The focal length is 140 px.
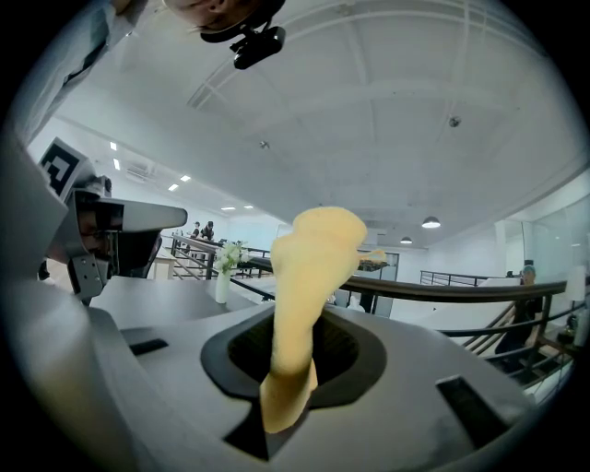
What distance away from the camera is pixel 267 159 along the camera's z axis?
3.237m

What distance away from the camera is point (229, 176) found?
2723 mm

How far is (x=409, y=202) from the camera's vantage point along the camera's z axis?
358.3 centimetres

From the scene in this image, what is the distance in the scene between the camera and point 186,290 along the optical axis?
25.44 inches

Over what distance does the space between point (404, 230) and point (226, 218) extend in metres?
8.728

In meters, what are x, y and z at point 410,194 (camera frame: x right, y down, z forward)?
(3.213, -1.117, 3.270)

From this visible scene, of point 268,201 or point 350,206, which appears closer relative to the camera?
point 268,201

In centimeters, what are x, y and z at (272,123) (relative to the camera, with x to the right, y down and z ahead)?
(-47.8, -211.0, 222.6)

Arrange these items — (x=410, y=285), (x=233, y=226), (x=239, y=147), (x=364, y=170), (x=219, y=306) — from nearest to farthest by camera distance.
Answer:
(x=410, y=285) < (x=219, y=306) < (x=239, y=147) < (x=364, y=170) < (x=233, y=226)

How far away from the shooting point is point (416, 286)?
487mm

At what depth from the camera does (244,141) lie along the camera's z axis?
2690mm

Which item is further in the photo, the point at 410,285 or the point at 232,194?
the point at 232,194

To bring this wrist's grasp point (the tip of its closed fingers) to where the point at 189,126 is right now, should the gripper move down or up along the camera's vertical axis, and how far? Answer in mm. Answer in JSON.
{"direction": "up", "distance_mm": 2020}

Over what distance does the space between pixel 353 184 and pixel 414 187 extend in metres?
1.671

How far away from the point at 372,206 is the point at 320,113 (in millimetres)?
3551

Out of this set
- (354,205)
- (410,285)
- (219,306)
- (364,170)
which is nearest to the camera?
(410,285)

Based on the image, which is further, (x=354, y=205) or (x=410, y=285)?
(x=354, y=205)

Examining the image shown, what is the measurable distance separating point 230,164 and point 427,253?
731.2 centimetres

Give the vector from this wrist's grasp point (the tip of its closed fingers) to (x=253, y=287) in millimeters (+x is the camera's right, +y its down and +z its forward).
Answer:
(-302, 323, 828)

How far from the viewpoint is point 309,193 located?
4.636 m

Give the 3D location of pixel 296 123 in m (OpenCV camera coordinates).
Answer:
(-0.023, -2.044, 2.201)

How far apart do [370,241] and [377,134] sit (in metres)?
4.038

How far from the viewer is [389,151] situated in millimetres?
2308

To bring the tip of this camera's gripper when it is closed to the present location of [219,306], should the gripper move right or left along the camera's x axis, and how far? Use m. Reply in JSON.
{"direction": "left", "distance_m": 0.379}

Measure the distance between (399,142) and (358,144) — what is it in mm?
816

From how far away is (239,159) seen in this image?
2.752 metres

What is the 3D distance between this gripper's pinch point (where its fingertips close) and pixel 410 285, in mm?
663
